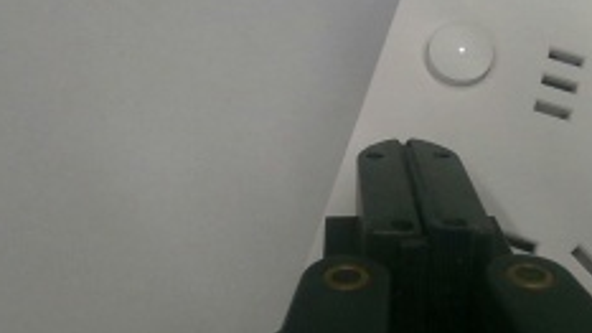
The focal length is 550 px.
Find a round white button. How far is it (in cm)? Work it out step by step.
Position in the image: (461, 52)
Endpoints: (427, 48), (492, 61)
Size in pixels = √((492 − 427)² + (61 − 48)²) = 66 px
Actual size ≈ 1.4 cm
Distance = focal length × actual size ÷ size in pixels = 550 × 1.4 ÷ 66 = 11.7 cm
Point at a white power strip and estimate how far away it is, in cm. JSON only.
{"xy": [539, 67], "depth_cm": 11.9}
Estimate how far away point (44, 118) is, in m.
0.15
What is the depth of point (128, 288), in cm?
13.9
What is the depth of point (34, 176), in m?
0.15
